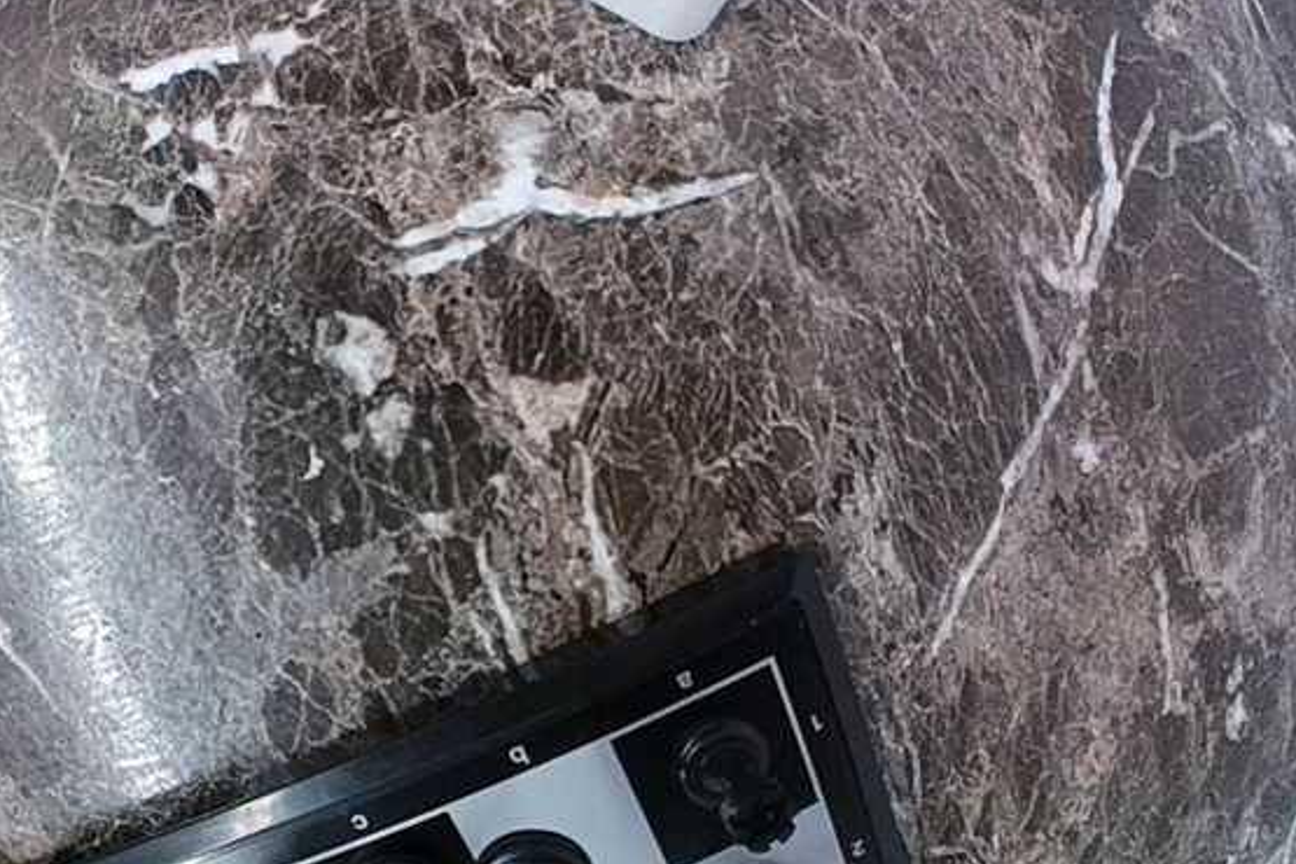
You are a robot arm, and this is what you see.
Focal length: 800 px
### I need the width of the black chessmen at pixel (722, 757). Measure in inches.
0.5 in

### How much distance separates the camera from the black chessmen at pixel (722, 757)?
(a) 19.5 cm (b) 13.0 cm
b

